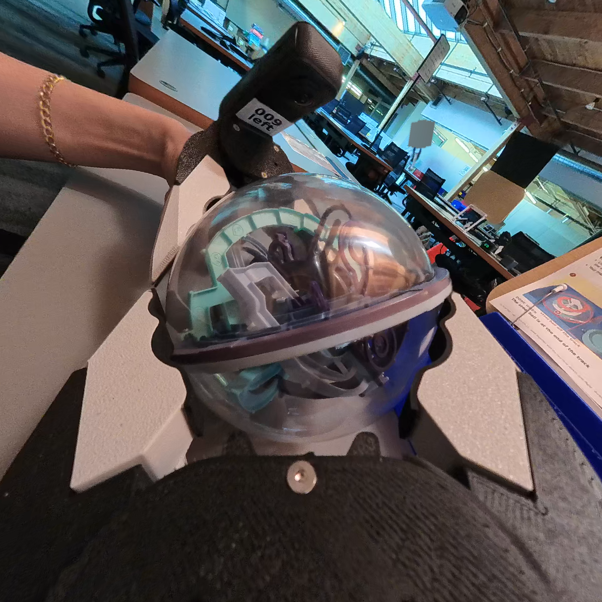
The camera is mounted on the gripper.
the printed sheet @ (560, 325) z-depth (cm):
34
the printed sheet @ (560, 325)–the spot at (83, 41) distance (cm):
447
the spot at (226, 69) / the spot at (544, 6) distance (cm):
583
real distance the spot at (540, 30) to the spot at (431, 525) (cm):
677
